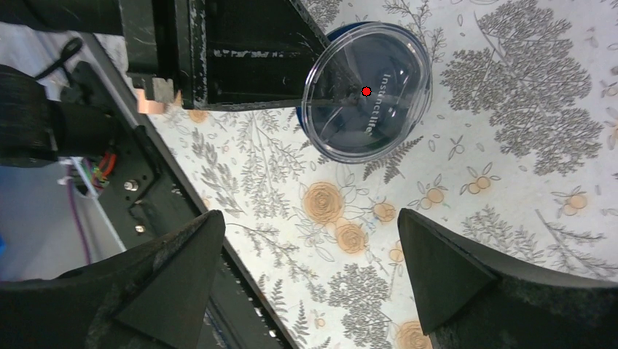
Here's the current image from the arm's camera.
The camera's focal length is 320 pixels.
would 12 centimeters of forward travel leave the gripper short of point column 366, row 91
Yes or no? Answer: No
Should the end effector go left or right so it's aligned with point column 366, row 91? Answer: Right
